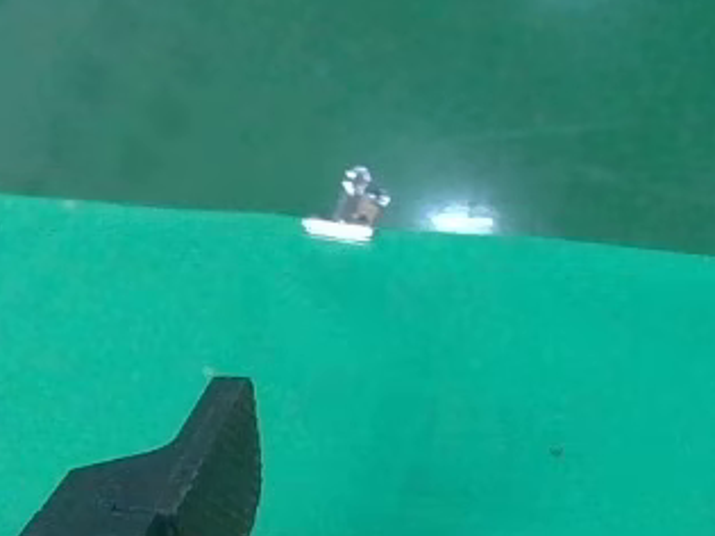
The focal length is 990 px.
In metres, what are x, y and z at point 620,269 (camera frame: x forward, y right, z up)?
(0.669, 0.182, 0.000)

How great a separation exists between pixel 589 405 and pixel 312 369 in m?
0.256

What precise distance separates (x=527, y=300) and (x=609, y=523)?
0.574 feet

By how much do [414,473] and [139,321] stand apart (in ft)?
1.251

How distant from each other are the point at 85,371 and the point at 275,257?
0.248 m

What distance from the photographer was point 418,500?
69.6 cm

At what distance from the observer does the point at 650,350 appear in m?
0.630

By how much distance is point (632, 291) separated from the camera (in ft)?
2.155

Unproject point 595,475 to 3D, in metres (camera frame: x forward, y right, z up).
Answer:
(0.620, 0.154, -0.134)

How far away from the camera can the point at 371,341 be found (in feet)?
2.574

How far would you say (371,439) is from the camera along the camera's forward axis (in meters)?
0.746

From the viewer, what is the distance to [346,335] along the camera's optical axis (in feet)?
2.645

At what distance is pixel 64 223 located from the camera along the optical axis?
44.79 inches

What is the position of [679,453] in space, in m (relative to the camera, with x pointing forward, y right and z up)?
(0.591, 0.201, -0.115)

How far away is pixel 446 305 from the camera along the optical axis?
74.9cm

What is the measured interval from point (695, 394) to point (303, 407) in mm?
329

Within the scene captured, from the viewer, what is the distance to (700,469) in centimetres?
57.9

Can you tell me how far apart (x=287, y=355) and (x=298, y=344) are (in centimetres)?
1.4

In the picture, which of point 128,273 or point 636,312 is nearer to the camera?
point 636,312
